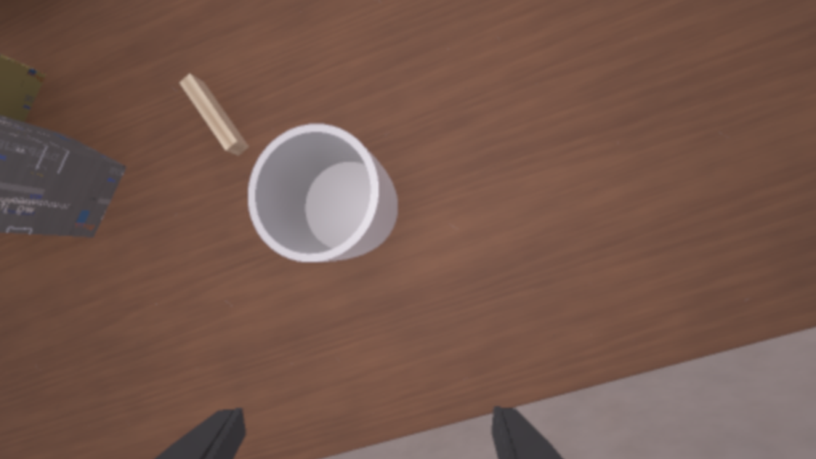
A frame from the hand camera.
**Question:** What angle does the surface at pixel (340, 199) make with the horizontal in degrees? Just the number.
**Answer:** 0

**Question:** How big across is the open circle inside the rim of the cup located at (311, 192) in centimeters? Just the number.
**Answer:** 7.0

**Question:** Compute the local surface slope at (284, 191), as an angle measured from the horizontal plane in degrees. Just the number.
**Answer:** 87

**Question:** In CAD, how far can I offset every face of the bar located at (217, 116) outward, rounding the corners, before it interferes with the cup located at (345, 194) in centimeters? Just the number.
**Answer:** 6.1

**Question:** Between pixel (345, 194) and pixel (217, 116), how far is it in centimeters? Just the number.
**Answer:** 11.8

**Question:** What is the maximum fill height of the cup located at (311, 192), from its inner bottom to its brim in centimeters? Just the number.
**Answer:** 5.6

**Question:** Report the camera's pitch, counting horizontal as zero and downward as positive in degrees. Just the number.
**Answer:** 77

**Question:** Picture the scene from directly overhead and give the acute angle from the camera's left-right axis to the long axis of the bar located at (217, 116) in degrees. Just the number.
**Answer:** 53

